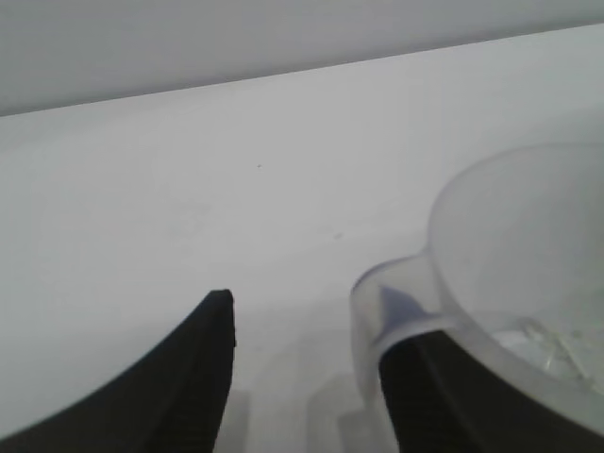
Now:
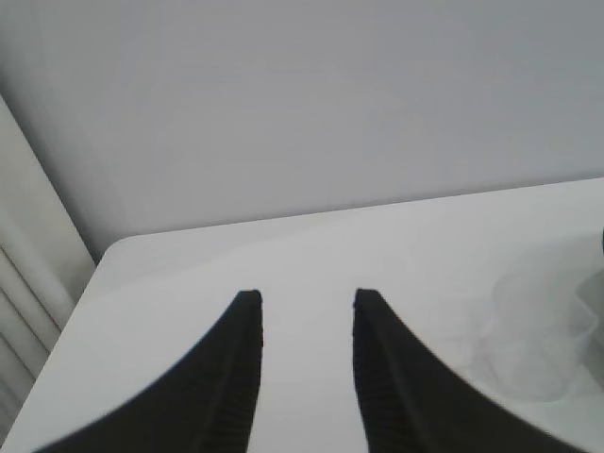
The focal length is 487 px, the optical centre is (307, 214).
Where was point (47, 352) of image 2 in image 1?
out of view
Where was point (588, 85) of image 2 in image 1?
out of view
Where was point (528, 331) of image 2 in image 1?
[519, 296]
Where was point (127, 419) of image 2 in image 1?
on the gripper
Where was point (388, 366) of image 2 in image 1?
on the gripper
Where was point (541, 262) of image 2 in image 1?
[541, 153]
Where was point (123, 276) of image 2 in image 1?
out of view
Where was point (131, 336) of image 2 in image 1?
out of view
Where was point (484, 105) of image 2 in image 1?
out of view
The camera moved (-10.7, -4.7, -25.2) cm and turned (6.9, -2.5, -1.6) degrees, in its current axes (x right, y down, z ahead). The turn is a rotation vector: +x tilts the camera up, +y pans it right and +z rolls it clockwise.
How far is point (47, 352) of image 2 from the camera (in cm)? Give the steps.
Match in image 1: out of view, so can't triangulate
Estimated depth ~ 59.1 cm
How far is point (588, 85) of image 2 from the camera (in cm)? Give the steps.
Match in image 1: out of view, so can't triangulate
Estimated depth ~ 56.3 cm
